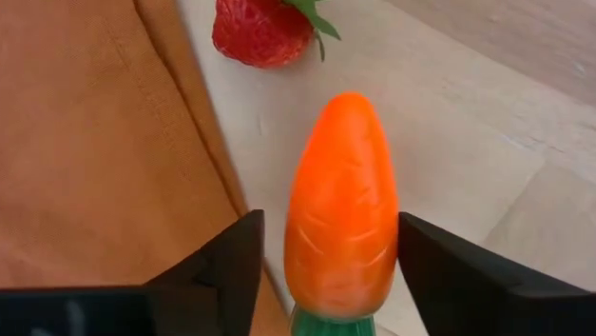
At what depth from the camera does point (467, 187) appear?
0.394ft

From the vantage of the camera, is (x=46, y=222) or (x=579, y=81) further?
(x=46, y=222)

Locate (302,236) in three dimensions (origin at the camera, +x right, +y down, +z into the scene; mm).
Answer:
(1, 21, 93)

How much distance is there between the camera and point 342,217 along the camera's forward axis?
8.9 centimetres

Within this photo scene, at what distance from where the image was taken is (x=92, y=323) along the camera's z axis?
1.38 inches

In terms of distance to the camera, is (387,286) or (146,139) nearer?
(387,286)

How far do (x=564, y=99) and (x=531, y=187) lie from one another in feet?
0.109

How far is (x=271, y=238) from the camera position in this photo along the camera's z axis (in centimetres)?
13.2

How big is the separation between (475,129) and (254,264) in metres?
0.094

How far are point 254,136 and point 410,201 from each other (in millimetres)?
68

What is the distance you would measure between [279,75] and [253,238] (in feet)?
0.213

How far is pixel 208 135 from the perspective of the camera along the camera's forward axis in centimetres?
12.5

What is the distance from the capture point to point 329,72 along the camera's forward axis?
0.383ft

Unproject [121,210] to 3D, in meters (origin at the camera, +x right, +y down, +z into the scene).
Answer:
(-0.076, 0.018, 0.131)

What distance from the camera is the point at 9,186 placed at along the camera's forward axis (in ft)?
0.439

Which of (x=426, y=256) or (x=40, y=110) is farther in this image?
(x=40, y=110)

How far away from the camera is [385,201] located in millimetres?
92
